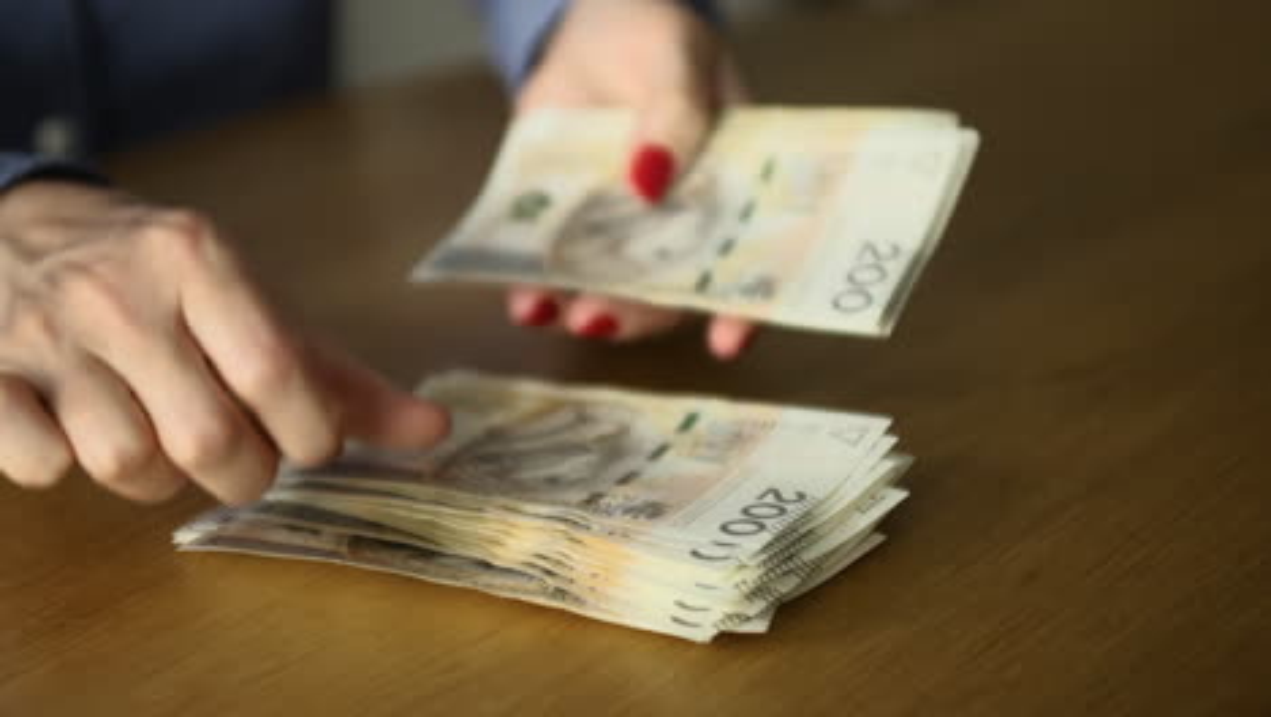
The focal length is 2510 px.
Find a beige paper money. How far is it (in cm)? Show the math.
Position in the image: (593, 503)
Edges: (175, 536), (903, 498)
Size in the image = sqrt((903 - 175)^2 + (536 - 498)^2) = 729 px
Physical size: about 16.0 cm
Depth = focal length * physical size / size in the image = 2510 * 16.0 / 729 = 55.1 cm
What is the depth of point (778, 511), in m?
0.529
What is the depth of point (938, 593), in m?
0.520
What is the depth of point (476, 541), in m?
0.543
